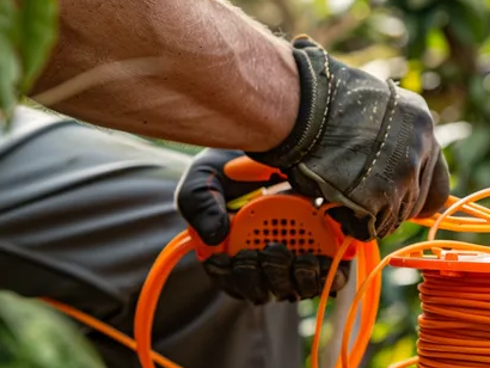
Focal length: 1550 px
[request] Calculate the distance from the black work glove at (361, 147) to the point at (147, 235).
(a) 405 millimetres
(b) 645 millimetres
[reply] (a) 405 millimetres
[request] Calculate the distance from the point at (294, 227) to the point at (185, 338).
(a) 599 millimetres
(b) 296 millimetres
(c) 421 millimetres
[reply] (b) 296 millimetres
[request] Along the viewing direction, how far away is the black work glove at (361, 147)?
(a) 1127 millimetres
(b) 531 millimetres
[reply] (a) 1127 millimetres
